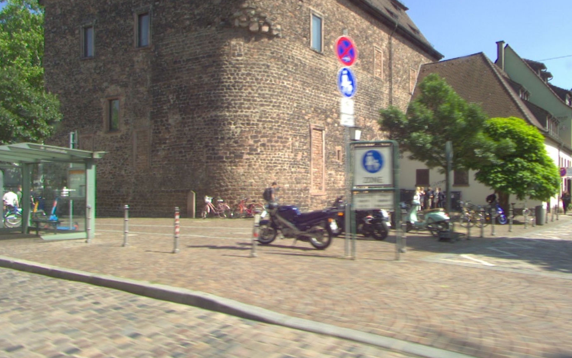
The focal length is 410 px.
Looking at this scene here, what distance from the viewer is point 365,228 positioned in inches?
447

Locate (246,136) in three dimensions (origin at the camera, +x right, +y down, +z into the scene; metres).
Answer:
(-2.04, -2.14, 21.62)

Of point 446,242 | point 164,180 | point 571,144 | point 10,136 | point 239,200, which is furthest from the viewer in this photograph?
point 571,144

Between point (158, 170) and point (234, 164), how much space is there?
5109 millimetres

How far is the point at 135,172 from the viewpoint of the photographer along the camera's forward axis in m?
24.8

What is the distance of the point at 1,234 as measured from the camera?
41.6 feet

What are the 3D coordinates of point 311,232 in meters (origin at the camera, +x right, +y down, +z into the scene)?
(0.57, 1.15, 9.12)

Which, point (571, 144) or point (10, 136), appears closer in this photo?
point (10, 136)

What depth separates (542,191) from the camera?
19856mm

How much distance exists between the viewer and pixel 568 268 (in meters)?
7.35

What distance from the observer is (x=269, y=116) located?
22.0 meters

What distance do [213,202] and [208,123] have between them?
4.07 m

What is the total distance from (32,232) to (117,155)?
40.1 feet

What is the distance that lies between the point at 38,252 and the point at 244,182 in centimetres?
1313

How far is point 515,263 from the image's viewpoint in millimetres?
7740

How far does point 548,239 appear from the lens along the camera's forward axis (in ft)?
42.6

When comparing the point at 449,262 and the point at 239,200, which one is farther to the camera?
the point at 239,200

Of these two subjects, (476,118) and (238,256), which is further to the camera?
(476,118)

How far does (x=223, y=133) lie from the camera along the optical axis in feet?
71.3

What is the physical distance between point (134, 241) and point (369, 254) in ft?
19.7

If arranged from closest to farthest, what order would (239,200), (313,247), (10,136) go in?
(313,247)
(10,136)
(239,200)

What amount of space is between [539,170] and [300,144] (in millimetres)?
12565

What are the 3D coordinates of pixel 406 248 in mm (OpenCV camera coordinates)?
(2870, 1583, 9546)
